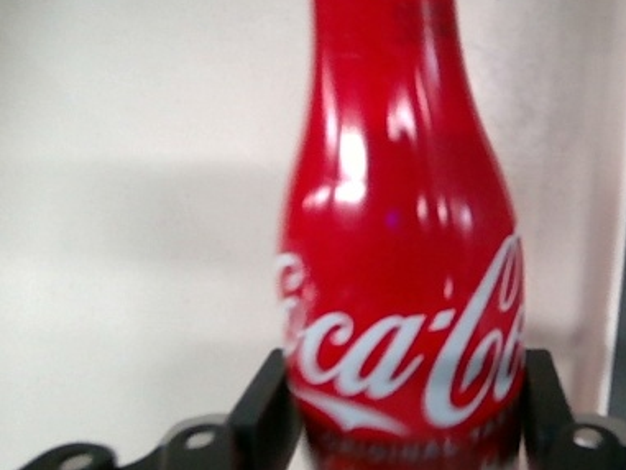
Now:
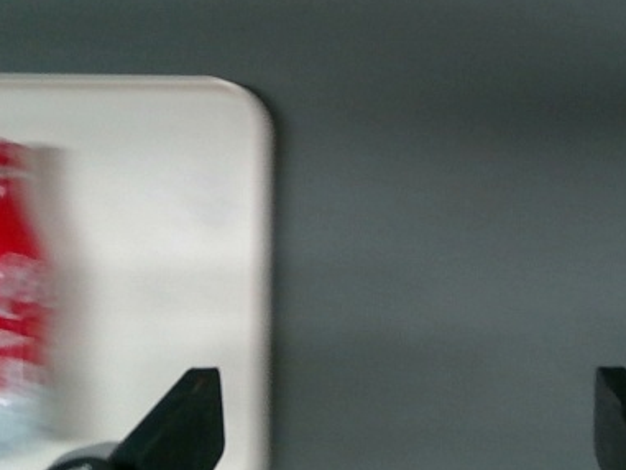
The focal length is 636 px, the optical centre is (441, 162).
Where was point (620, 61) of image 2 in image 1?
out of view
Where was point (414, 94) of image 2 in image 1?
out of view
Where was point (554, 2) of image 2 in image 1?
out of view
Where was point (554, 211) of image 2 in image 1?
out of view
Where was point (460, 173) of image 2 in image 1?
out of view
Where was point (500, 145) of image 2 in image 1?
out of view
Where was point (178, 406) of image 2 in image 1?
on the gripper
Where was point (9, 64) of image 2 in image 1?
out of view
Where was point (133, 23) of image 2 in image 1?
out of view
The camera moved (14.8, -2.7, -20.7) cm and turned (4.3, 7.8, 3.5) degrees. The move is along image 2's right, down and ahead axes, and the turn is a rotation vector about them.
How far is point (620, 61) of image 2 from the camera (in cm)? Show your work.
Same point in image 1: out of view, so can't triangulate
Estimated depth ≈ 38.7 cm
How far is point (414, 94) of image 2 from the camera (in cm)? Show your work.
Same point in image 1: out of view, so can't triangulate
Estimated depth ≈ 39.5 cm
